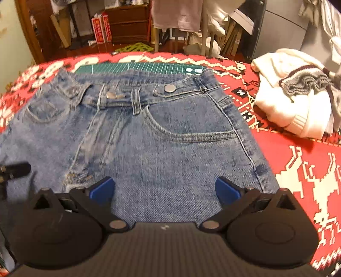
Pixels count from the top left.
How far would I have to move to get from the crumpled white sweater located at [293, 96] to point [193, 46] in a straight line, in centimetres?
134.0 cm.
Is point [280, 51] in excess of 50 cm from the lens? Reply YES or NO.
NO.
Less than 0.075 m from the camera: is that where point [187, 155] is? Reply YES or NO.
NO.
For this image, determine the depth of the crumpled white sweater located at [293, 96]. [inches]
6.5 in.
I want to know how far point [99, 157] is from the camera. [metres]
0.161 m.
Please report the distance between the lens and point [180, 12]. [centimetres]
65.1 cm.
